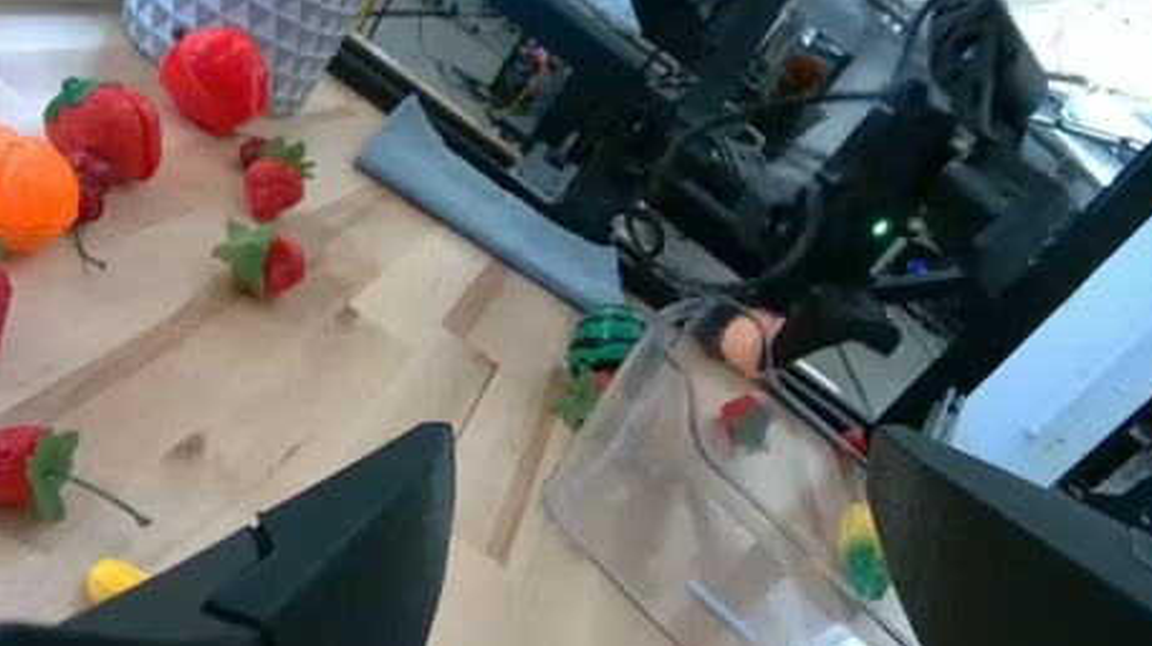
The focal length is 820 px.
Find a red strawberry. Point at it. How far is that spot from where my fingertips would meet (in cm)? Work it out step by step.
Where the fingertips would meet: at (666, 459), depth ≈ 11.0 cm
Red strawberry: at (261, 253), depth ≈ 32.7 cm
Forward = object depth − fingertip depth = 32.7 − 11.0 = 21.7 cm
Right of the fingertips ≈ -14.2 cm
Down from the fingertips ≈ -4.4 cm
Total distance = √(forward² + right² + down²) = √(21.7² + (-14.2)² + (-4.4)²) = 26.3 cm
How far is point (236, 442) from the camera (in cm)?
26.2
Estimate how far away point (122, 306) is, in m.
0.277
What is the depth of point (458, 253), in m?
0.443
